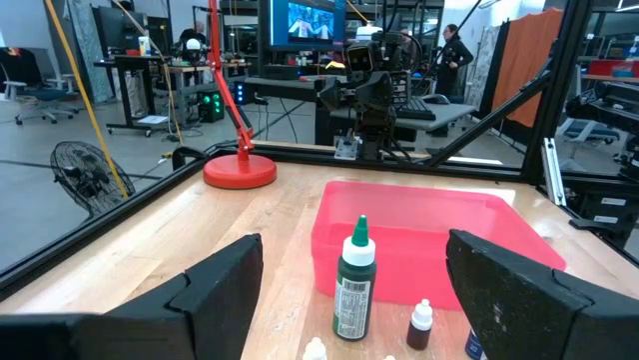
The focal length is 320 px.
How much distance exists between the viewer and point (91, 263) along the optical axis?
381 millimetres

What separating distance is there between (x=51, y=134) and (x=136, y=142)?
3.508ft

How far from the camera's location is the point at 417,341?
29.1 centimetres

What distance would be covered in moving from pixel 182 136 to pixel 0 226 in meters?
1.549

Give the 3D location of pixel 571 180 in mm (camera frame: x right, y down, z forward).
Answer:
(579, -6, 742)

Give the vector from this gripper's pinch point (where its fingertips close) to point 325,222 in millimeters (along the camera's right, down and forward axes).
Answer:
(-5, 38, 359)

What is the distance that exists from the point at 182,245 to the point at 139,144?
119.08 inches

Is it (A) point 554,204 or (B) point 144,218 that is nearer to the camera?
(B) point 144,218

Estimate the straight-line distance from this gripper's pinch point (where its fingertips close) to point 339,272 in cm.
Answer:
18.3

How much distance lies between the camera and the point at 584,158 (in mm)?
2893

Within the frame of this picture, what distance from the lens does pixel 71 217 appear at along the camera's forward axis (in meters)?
1.912

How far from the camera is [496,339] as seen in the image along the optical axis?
80 millimetres

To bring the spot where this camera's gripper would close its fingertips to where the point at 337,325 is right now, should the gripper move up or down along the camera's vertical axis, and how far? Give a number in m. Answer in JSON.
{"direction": "down", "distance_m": 0.113}

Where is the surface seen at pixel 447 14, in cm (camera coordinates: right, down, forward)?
(133.2, -178.9, 340.4)

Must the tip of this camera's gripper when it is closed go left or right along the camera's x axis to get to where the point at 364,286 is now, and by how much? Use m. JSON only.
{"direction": "right", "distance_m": 0.026}

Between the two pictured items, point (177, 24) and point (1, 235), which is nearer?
point (1, 235)

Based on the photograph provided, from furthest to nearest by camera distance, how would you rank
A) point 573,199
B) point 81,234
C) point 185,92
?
point 185,92, point 573,199, point 81,234

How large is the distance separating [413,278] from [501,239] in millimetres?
183

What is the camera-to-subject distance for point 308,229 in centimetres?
48.1

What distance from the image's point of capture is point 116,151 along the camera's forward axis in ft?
9.131

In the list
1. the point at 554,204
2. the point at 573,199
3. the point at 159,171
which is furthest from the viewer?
the point at 159,171

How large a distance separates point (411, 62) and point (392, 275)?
46.0cm

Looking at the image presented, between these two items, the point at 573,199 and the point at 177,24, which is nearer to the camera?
the point at 573,199

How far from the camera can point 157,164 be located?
100.09 inches

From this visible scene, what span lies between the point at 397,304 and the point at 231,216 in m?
0.284

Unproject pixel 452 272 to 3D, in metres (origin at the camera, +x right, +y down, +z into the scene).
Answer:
(0.041, 0.028, 0.101)

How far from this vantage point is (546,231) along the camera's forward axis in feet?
1.687
